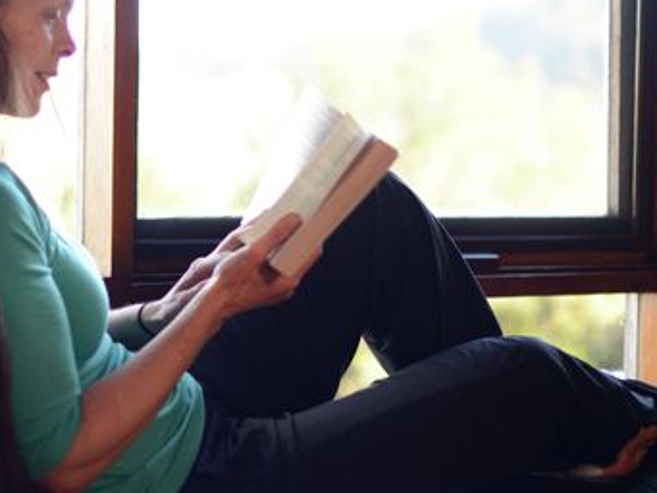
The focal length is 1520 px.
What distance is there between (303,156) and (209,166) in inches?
38.8

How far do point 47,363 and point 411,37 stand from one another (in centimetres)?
161

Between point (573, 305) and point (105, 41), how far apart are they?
1197mm

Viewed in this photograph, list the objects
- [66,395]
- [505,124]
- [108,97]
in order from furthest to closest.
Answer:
[505,124], [108,97], [66,395]

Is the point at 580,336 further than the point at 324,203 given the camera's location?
Yes

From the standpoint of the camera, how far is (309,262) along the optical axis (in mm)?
1851

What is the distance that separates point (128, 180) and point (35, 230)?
38.1 inches

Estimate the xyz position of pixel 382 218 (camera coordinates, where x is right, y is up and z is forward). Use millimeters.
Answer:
(77, 40, 2205)

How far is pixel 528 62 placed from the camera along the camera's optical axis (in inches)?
127

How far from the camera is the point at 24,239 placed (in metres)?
1.65

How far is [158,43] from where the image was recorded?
9.27 feet

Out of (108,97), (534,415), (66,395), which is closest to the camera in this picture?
(66,395)

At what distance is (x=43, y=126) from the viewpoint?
8.93ft

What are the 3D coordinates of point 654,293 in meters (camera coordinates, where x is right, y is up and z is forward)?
(0.69, -0.10, 3.28)

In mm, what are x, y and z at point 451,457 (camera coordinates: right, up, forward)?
(154, -265, 1941)

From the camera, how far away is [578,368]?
2.06 metres

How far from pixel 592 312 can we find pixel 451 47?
66 centimetres

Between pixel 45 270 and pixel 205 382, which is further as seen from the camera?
pixel 205 382

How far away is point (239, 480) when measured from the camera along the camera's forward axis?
73.2 inches

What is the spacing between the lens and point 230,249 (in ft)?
6.60

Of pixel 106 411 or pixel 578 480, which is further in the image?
pixel 578 480

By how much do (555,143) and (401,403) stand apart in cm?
145

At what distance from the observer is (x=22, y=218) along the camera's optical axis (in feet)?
5.51
